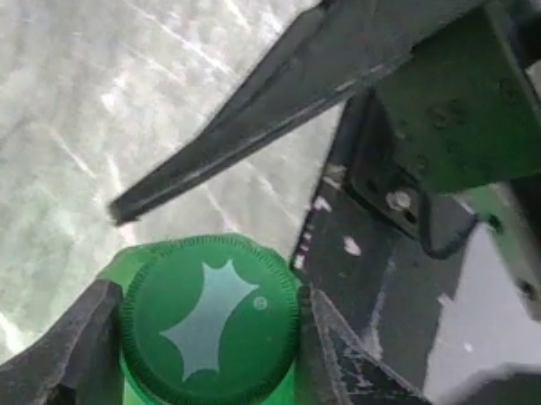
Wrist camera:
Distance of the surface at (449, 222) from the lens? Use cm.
50.5 cm.
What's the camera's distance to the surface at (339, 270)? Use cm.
44.9 cm.
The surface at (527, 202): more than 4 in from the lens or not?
Yes.
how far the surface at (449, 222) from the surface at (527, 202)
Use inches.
12.4 in.
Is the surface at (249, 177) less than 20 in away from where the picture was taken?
Yes.
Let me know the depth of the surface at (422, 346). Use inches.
18.7 in.
